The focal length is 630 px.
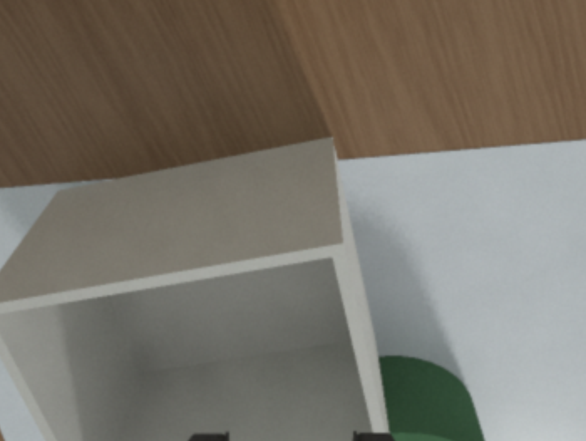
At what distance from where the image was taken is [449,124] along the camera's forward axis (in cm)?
26.7

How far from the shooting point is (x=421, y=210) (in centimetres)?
28.9

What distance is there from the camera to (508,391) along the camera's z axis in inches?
13.62

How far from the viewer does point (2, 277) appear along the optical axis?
0.752 ft

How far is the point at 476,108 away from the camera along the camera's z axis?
0.862 feet

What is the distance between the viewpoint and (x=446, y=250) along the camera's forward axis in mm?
300

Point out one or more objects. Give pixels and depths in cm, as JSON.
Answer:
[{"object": "bin", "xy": [196, 336], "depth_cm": 32.6}]
